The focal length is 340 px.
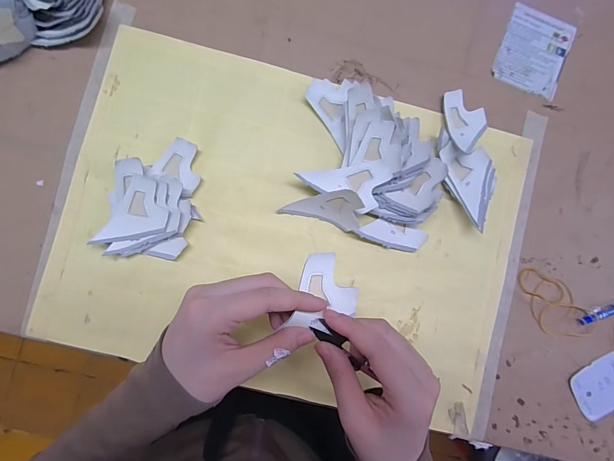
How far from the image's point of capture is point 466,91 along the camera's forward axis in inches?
14.25

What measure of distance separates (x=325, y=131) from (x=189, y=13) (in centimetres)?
18.0

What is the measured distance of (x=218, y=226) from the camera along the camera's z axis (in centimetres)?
34.1

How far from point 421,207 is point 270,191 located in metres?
0.147

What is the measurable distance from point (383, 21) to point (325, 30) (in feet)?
0.203

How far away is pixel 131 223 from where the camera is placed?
32.3 cm

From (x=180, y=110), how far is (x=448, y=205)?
290 millimetres

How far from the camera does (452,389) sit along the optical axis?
1.147 ft

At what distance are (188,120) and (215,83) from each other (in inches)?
1.83

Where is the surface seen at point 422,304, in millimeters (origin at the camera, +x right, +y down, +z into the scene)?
(118, 75, 352)

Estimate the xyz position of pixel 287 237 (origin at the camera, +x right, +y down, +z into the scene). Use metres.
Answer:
(-0.019, 0.007, 0.347)

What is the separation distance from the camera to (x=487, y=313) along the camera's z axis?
354 millimetres

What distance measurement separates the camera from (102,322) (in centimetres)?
33.1

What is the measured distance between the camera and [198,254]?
338 millimetres

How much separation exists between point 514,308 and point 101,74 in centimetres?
48.1

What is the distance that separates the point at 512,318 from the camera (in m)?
0.357

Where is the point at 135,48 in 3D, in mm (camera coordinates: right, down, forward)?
(-171, -181, 343)

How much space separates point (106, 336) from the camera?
0.331 metres

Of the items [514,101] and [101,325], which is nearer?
[101,325]

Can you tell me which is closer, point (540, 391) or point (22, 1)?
point (22, 1)
